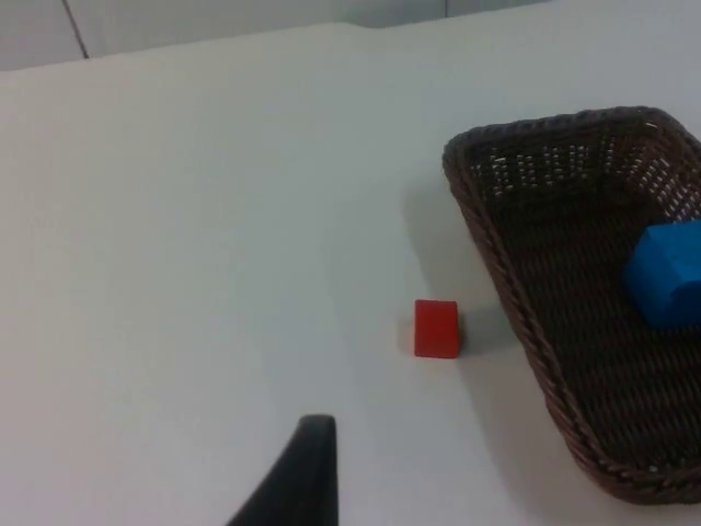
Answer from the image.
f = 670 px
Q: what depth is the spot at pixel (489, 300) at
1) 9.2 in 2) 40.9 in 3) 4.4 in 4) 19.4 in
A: 4
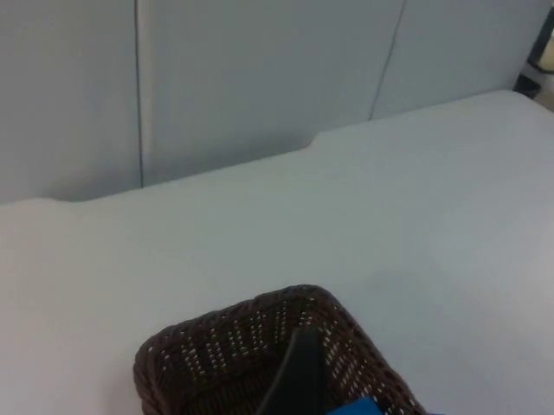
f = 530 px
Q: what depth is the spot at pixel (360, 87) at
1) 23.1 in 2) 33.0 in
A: 2
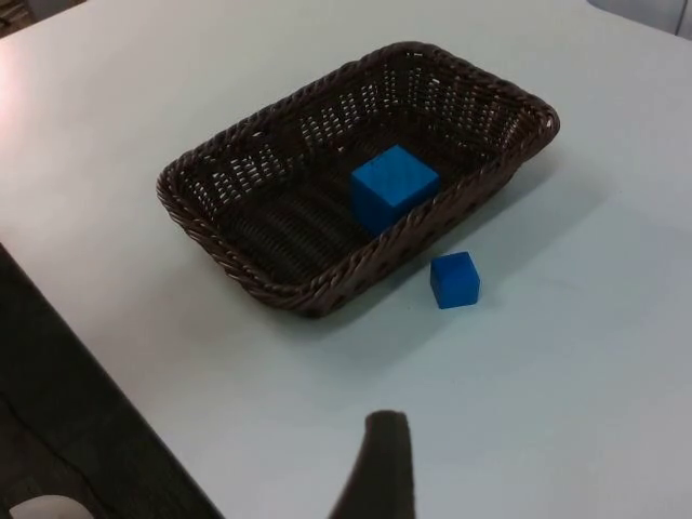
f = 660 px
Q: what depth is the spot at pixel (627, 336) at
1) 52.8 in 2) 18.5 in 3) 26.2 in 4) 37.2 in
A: 2
